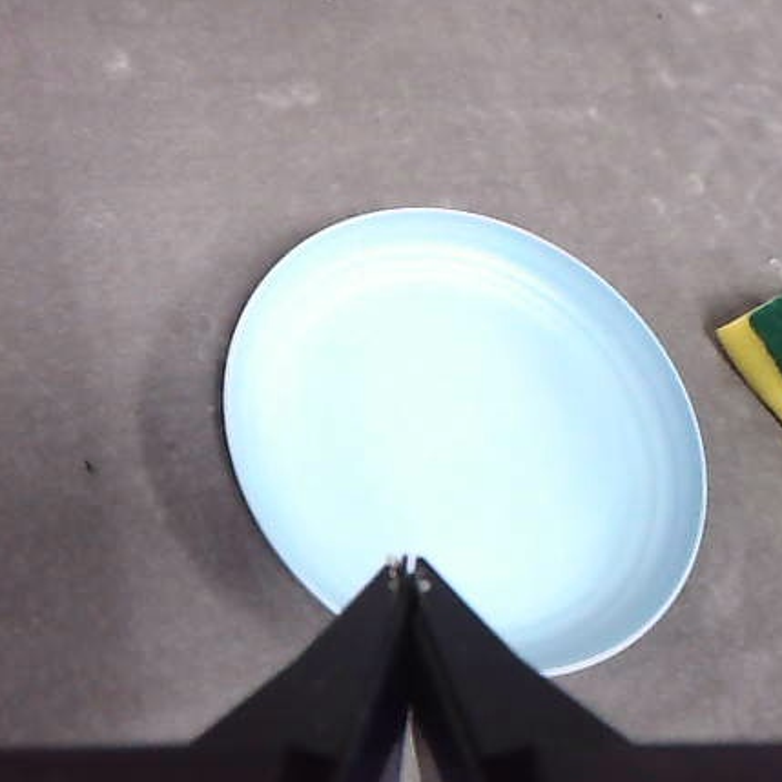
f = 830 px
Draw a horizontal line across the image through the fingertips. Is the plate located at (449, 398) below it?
no
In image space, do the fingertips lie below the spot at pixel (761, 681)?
no
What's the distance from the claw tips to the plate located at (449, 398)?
21.5cm
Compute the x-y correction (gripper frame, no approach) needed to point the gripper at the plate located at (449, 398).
right 1.7cm, then down 4.1cm
